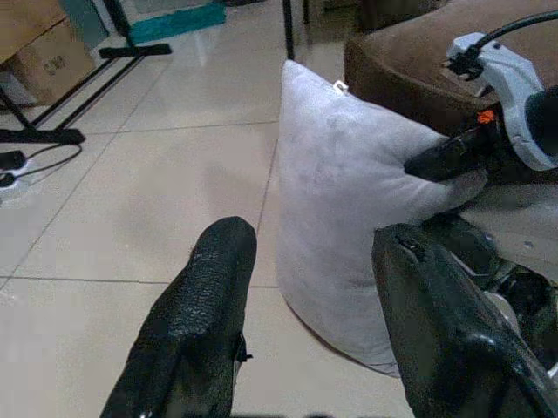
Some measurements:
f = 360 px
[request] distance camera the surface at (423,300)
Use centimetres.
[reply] 7.0 cm from the camera.
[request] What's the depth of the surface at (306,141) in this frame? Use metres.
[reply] 0.407 m from the camera.
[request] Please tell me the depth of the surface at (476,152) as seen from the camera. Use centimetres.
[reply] It's about 30.7 cm away.
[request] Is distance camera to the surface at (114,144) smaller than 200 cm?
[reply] Yes.
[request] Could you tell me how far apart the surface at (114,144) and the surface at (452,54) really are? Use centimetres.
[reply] Straight line: 106.8 cm.
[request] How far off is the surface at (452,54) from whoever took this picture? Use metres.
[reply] It's about 0.266 m away.
